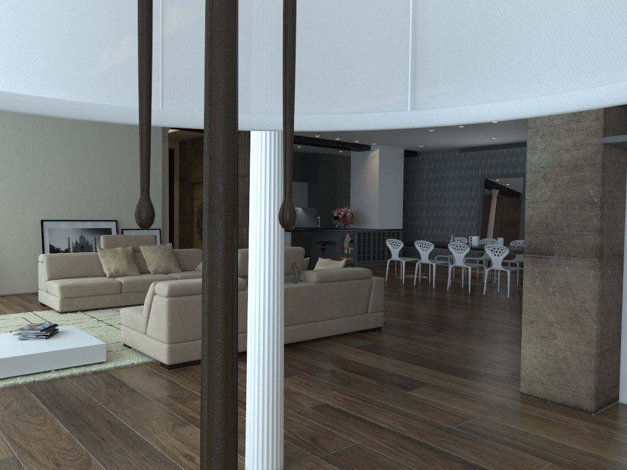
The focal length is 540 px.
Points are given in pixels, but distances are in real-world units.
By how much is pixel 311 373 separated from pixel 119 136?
649cm

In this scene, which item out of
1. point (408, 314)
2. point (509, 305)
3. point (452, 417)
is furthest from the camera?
point (509, 305)

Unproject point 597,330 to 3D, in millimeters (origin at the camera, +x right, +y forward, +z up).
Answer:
(1825, 3485, -615)

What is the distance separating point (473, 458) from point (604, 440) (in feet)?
2.84

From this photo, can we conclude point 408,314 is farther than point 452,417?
Yes

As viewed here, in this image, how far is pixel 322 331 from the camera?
540 cm

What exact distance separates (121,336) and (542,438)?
368cm

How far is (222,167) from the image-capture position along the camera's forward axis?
0.25m

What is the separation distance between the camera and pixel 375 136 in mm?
11888

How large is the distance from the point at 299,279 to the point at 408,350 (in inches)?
50.8

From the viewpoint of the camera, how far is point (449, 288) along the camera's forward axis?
9.57 metres

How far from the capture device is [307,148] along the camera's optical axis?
46.3 feet

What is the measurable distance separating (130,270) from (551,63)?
7.53 meters

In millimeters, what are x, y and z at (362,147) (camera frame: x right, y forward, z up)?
(1197, 13351, 2160)

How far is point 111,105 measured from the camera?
21.8 inches

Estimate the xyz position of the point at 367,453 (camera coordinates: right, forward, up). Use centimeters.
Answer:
(28, 289, -116)

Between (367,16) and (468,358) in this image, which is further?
(468,358)

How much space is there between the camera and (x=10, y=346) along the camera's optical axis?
14.3 ft

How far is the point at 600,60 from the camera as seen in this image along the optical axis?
1.49 feet

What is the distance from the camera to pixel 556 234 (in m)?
3.66

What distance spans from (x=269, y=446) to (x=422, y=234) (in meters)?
12.5

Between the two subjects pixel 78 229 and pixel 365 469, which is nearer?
pixel 365 469

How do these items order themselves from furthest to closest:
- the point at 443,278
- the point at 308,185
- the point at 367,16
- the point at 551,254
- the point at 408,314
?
the point at 308,185
the point at 443,278
the point at 408,314
the point at 551,254
the point at 367,16
